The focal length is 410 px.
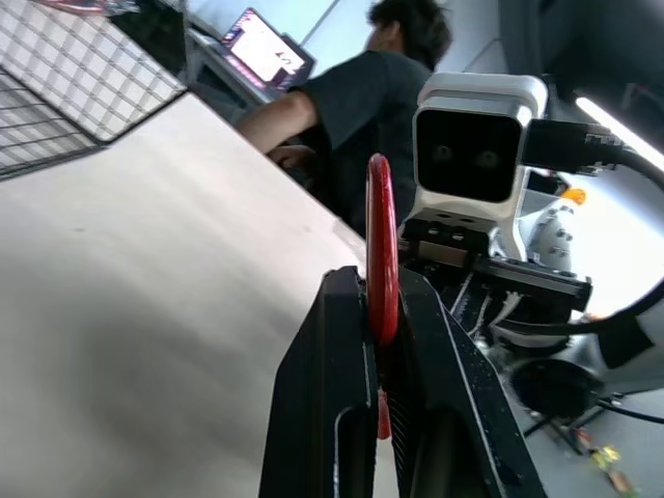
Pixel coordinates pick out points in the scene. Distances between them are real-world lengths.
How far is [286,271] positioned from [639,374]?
0.256 meters

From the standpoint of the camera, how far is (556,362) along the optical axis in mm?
298

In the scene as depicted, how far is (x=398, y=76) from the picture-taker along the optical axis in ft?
2.818

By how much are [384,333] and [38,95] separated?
292 mm

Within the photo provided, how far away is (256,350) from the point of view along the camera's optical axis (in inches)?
8.30

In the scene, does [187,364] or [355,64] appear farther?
[355,64]

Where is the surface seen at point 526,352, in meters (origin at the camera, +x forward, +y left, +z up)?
(0.295, -0.138, -0.074)

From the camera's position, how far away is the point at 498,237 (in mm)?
175

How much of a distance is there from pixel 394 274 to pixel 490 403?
2.4 cm

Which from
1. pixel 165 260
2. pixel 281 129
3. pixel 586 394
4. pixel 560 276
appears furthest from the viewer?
pixel 281 129

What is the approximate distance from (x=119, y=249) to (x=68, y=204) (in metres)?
0.033

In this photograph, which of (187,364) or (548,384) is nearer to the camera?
(187,364)

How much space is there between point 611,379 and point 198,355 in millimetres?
281

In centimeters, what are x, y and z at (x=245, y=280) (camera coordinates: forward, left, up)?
(26.0, 5.7, -2.0)

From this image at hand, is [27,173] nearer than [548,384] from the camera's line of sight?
Yes

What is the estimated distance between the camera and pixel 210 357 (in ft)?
0.598

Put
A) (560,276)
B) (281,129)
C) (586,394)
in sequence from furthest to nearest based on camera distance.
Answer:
1. (281,129)
2. (586,394)
3. (560,276)

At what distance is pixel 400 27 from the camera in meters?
1.016

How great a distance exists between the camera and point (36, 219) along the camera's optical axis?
173 mm

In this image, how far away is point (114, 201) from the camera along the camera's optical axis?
225 mm

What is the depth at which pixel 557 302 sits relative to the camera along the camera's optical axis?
15.7cm

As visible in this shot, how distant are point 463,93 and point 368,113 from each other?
2.432ft

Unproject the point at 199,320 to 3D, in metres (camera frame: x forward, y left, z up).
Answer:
(0.198, 0.065, -0.034)
